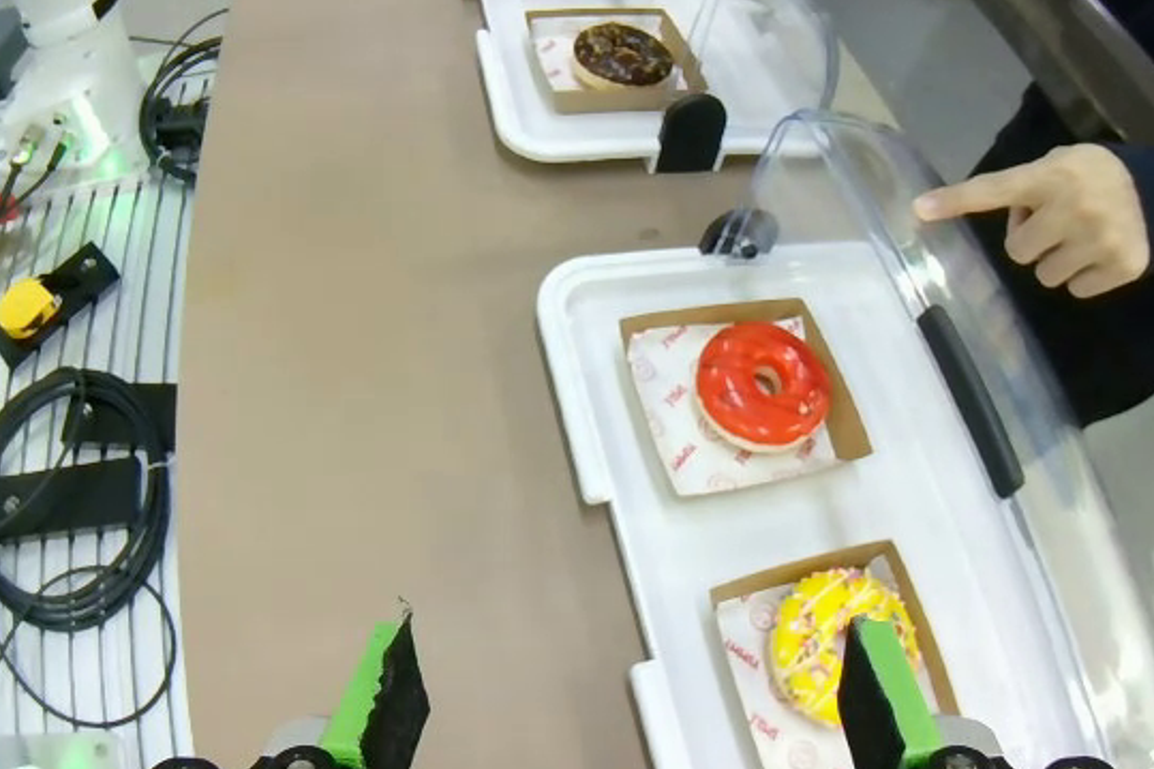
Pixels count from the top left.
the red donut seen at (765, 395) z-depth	495 mm.
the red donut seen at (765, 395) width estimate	88 mm.
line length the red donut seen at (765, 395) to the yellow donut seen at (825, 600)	139 mm.
